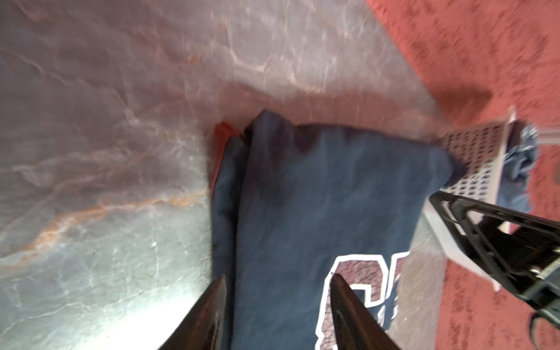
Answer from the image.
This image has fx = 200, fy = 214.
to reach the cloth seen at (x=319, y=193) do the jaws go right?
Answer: Yes.
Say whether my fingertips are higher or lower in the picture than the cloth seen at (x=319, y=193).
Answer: In the picture, the fingertips appear lower than the cloth seen at (x=319, y=193).
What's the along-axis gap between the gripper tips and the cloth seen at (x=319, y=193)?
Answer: Around 6.5 centimeters forward.
